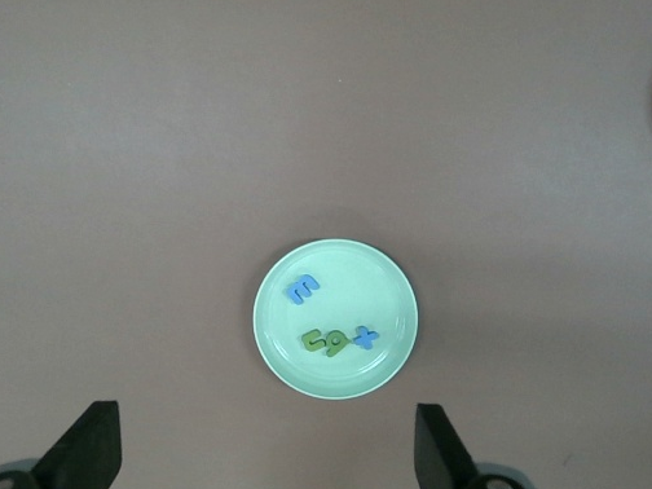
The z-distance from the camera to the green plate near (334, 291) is 62.7 centimeters.
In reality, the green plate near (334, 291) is 19.9 centimeters wide.
